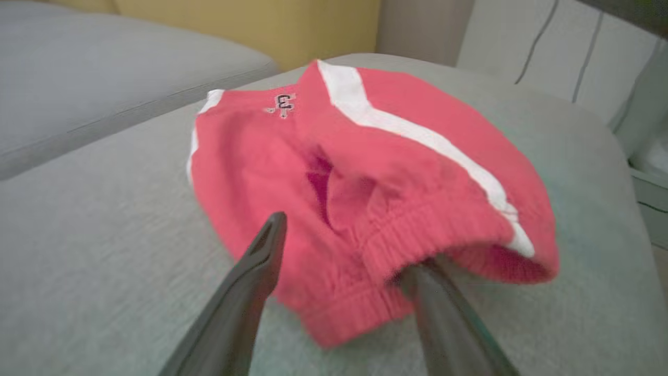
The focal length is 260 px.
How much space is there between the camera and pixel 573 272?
0.561 feet

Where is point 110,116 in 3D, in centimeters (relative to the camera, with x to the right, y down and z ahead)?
(-33.2, -12.3, 36.5)

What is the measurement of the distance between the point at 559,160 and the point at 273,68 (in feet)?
1.844

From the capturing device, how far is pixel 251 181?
174 mm

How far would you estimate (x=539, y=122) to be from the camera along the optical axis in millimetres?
338

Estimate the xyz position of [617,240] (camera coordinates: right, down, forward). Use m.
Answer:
(0.234, 0.034, 0.199)

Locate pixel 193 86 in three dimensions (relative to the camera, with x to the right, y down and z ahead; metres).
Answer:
(-0.249, -0.201, 0.444)

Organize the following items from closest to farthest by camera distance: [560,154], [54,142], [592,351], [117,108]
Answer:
[592,351] → [560,154] → [54,142] → [117,108]

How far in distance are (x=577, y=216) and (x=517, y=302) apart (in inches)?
4.95

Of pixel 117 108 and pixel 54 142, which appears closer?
pixel 54 142

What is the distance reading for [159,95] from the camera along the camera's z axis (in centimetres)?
41.0

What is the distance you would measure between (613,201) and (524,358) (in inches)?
8.41

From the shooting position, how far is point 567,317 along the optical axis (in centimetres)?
14.8

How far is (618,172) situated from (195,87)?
0.614 meters

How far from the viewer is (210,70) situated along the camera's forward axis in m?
0.478

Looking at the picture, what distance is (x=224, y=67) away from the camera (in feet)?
1.634

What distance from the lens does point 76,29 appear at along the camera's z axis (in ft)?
2.112

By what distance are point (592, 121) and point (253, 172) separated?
0.485 m

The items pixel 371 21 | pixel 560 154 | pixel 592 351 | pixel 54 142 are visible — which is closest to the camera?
pixel 592 351

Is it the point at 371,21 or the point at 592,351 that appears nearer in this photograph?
the point at 592,351

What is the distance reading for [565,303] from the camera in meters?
0.154

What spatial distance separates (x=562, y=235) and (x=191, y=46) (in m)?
0.715

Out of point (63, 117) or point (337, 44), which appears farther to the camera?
point (337, 44)
